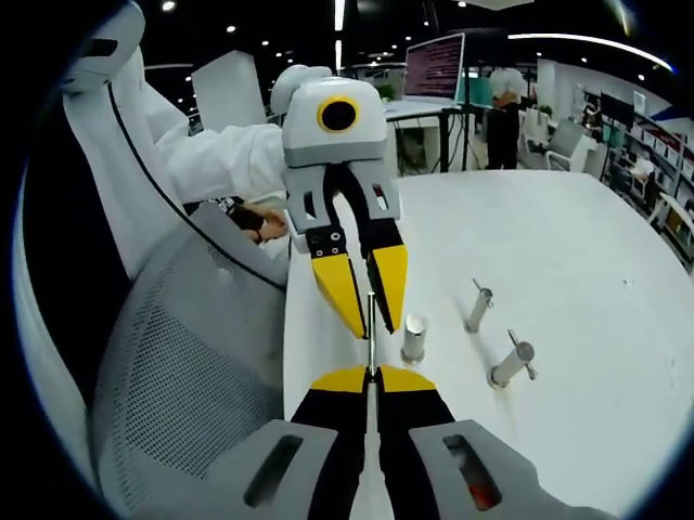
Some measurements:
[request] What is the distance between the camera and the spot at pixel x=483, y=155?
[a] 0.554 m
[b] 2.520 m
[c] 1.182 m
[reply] [b]
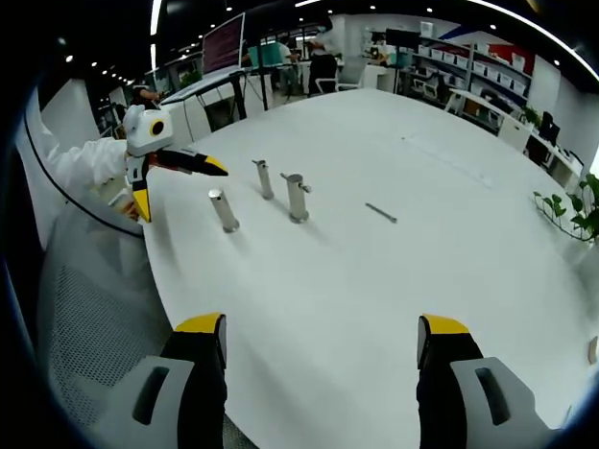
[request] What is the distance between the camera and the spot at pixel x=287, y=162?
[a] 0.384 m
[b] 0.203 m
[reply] [a]
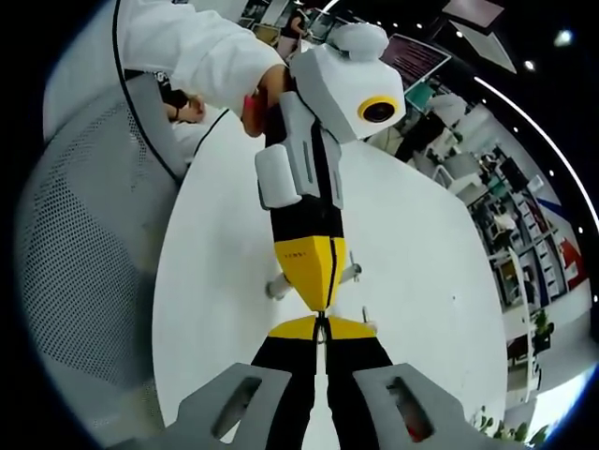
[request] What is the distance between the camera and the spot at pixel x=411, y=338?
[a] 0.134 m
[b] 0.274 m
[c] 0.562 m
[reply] [b]
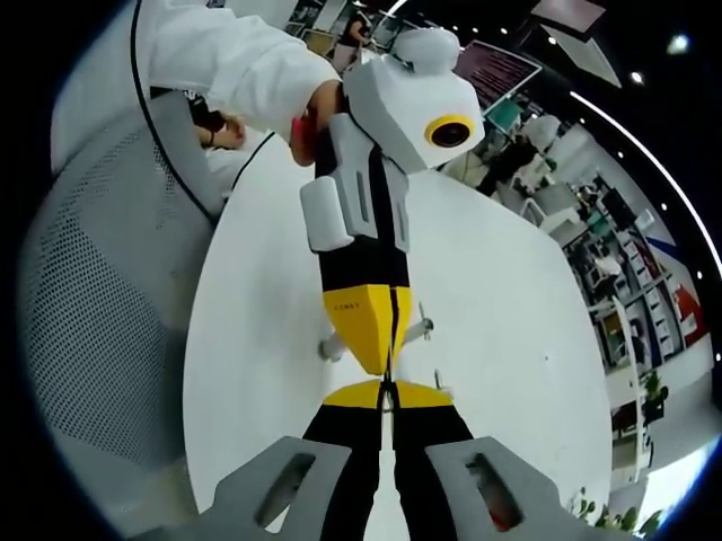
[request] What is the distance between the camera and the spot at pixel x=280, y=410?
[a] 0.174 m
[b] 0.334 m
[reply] [a]
